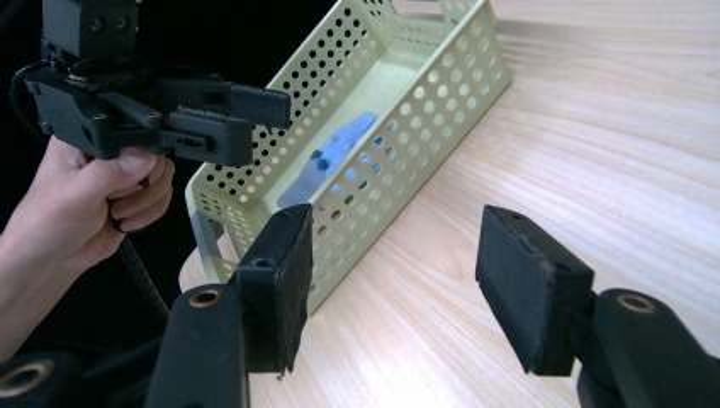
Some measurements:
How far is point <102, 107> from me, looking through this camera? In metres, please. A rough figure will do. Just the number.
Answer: 0.19
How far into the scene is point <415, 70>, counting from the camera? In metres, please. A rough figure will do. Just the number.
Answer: 0.40
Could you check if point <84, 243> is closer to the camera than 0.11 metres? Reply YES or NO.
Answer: NO
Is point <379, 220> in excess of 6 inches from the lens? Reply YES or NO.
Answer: YES
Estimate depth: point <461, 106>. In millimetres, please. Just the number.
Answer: 288
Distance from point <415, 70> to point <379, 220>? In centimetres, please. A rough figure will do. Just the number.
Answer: 19
